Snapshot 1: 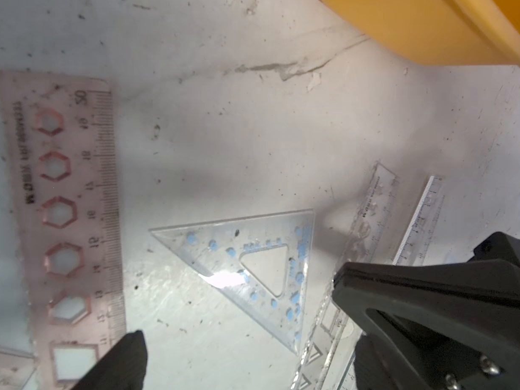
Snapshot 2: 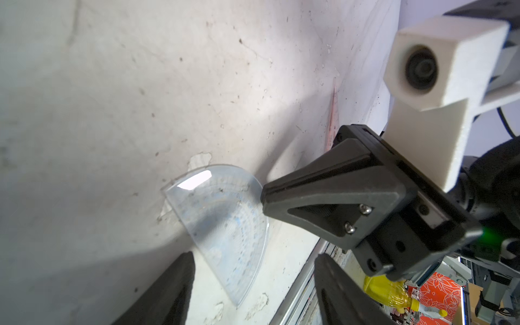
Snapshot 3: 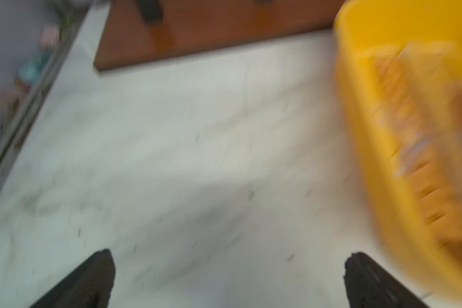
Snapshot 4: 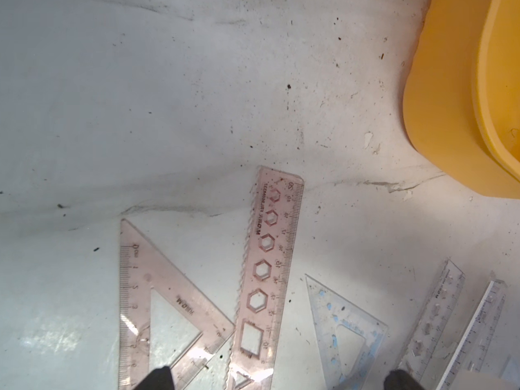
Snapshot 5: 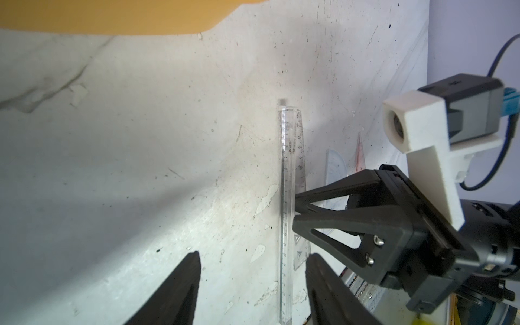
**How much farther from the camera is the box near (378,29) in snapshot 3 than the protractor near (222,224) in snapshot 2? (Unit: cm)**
16.8

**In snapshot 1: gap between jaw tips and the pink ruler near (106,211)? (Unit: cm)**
7.0

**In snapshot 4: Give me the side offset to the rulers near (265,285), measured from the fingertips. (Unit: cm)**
left: 1.1

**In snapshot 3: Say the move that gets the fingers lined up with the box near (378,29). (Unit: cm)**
right: 16.8; up: 5.9

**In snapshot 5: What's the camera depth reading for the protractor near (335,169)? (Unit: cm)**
23.8

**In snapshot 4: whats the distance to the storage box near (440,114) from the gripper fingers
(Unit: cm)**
17.0

